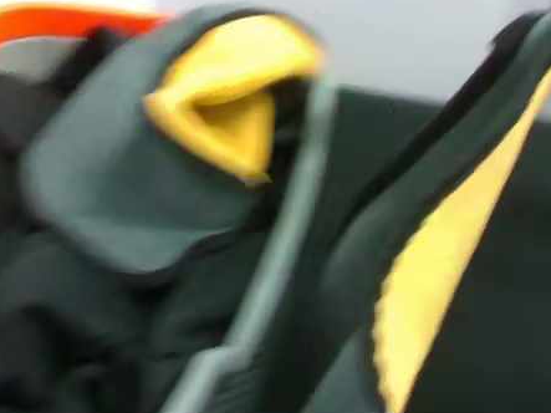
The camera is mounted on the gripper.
Where along the depth axis is the grey cloth at (105, 183), counting from the camera, in inches?
The grey cloth at (105, 183) lies at roughly 17.1 in from the camera.
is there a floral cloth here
No
